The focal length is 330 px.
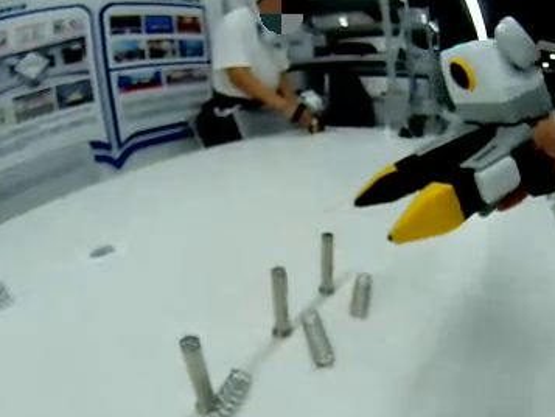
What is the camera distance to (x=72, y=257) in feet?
1.39

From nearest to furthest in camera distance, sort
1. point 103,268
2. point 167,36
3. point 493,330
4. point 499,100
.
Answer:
point 499,100 < point 493,330 < point 103,268 < point 167,36

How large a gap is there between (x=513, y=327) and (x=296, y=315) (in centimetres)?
20.6

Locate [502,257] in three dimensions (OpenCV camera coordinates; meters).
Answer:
(0.291, 0.044, 0.349)

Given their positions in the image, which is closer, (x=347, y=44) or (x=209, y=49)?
(x=347, y=44)

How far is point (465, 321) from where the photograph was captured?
9.65 inches

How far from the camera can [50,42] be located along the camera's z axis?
5.146ft

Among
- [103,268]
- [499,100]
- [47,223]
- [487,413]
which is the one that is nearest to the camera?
[487,413]

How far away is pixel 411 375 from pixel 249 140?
4.442ft

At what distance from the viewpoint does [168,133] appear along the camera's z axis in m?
2.47

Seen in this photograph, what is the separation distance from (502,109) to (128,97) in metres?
2.41

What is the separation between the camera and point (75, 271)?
0.38 meters

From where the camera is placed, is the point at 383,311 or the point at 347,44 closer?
the point at 383,311

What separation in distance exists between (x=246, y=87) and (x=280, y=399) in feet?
4.72

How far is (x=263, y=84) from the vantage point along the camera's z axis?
58.89 inches

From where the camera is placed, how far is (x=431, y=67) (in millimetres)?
3028

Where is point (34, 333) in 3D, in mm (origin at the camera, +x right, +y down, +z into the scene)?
(-248, 116, 251)

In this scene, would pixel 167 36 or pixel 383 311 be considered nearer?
pixel 383 311

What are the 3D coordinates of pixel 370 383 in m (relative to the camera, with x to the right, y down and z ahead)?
(0.066, 0.114, 0.193)

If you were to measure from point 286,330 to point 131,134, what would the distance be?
2328 mm

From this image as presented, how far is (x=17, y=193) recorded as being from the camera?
0.79 m

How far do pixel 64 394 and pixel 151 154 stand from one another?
2400 millimetres

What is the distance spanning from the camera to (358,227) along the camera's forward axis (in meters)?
0.45
